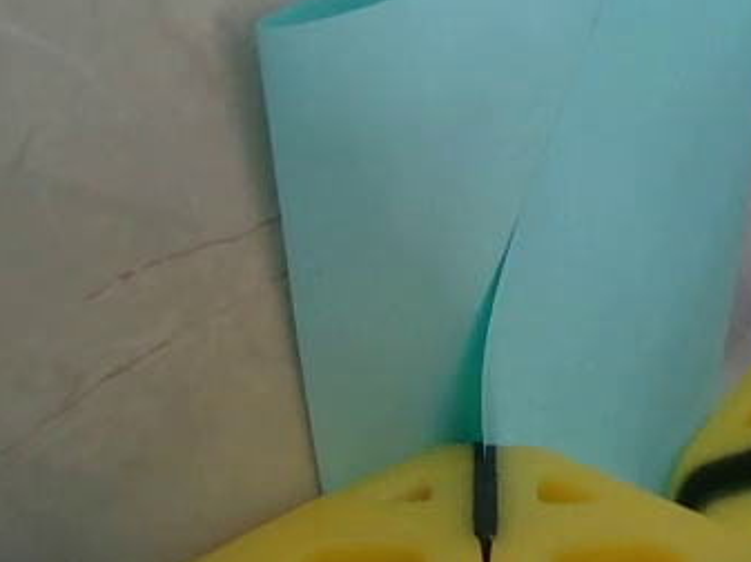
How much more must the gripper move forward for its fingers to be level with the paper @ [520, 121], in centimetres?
0.8
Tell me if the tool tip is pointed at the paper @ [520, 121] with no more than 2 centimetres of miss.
No.
